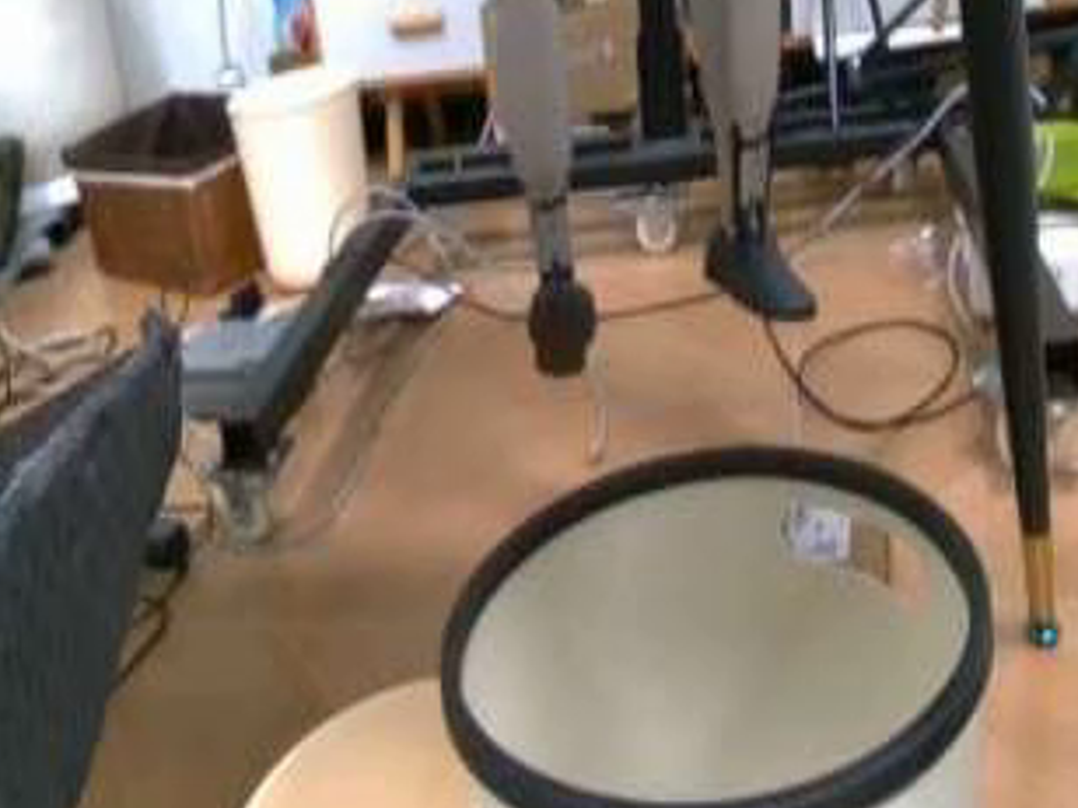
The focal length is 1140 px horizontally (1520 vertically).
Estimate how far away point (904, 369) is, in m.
1.54
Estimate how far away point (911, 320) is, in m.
1.64
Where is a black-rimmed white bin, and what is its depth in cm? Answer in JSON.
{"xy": [719, 662], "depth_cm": 58.7}
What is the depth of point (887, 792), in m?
0.38
